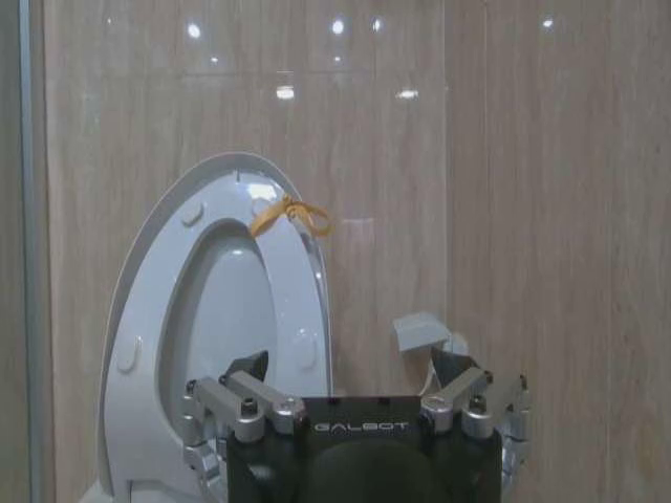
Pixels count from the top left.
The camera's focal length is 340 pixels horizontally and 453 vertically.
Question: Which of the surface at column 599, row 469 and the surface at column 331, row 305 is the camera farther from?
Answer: surface at column 331, row 305

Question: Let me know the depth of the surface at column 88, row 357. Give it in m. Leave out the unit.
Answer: 0.890

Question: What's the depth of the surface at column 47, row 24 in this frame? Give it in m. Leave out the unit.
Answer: 0.906

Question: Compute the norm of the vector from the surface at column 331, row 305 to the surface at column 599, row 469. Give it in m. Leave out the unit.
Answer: 0.624

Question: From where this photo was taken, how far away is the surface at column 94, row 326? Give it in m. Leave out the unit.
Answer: 0.894

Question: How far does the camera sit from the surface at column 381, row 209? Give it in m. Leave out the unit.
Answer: 0.910

